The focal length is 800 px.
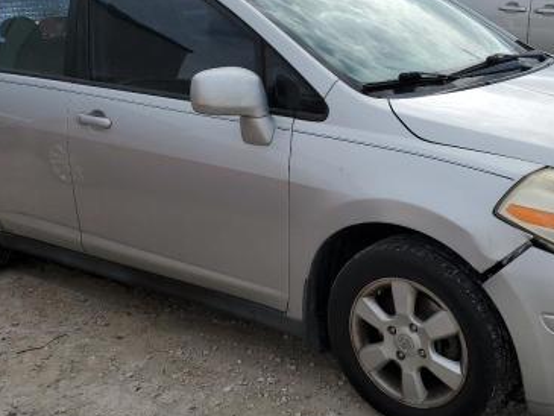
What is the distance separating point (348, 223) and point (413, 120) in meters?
0.40

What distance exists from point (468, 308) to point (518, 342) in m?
0.18

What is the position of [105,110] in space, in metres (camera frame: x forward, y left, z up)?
(3.37, 0.70, 0.40)

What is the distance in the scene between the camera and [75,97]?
3.52 m

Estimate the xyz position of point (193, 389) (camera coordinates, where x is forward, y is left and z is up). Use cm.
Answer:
(316, 32, -70)

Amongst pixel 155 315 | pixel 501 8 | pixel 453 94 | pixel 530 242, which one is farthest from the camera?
pixel 501 8

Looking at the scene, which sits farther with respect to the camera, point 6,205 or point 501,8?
point 501,8

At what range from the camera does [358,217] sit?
8.59 ft

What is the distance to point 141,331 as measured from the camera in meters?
3.67

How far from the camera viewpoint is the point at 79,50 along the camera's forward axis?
141 inches

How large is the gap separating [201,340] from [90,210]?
740mm

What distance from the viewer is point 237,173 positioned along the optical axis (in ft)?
9.60

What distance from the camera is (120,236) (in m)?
3.48

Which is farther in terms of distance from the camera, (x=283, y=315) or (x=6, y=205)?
(x=6, y=205)

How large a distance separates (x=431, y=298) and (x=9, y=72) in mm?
2407

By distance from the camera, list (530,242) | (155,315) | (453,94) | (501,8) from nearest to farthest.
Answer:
(530,242) → (453,94) → (155,315) → (501,8)

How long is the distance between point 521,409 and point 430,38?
149 cm

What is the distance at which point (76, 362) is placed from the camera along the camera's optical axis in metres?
3.46

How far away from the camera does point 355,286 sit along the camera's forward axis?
8.79 feet

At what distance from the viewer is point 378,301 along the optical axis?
2.70m

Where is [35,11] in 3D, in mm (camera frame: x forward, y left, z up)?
(3854, 1114, 912)

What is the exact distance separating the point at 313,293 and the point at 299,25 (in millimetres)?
986
